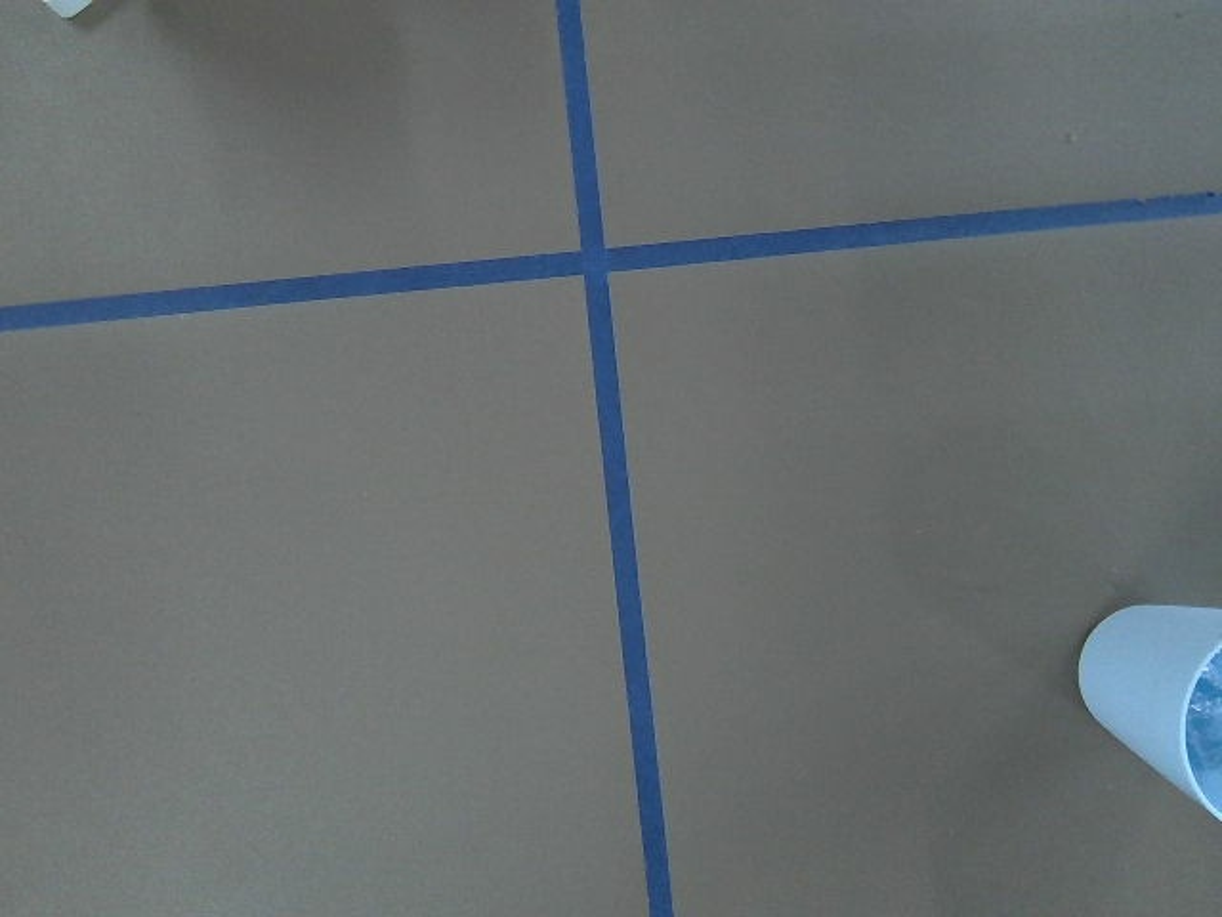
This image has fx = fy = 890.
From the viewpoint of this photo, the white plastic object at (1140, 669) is 33.3 cm away.
